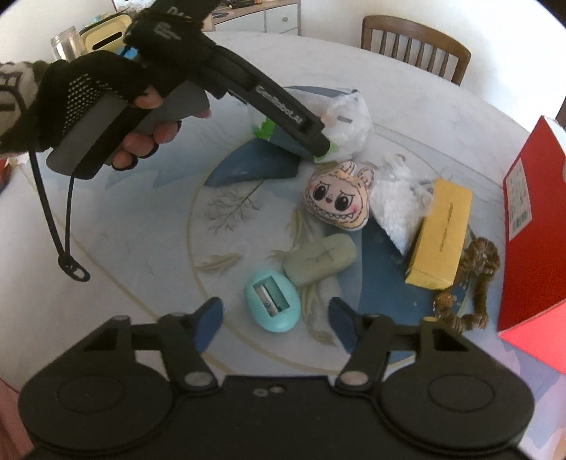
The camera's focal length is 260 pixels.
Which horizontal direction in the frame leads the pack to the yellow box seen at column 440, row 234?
right

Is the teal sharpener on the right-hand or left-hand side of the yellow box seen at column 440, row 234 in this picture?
left

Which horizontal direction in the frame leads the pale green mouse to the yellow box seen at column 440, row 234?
right

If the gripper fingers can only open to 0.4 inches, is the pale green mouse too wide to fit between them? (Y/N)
Y

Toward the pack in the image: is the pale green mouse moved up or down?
up

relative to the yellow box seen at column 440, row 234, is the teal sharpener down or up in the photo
down

